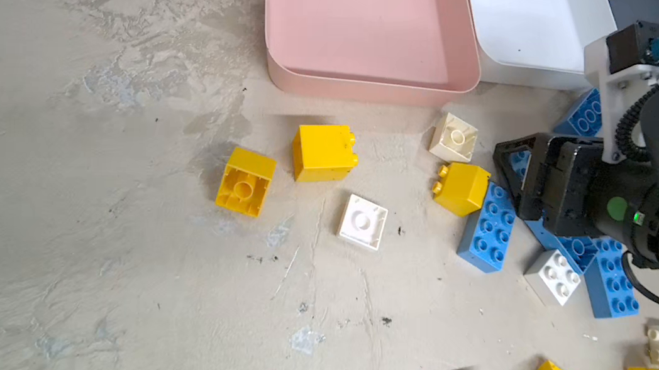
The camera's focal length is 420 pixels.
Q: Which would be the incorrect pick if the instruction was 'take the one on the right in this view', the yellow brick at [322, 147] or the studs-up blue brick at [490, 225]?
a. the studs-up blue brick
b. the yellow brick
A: b.
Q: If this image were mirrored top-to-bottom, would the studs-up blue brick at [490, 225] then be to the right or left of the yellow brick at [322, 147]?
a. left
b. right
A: b.
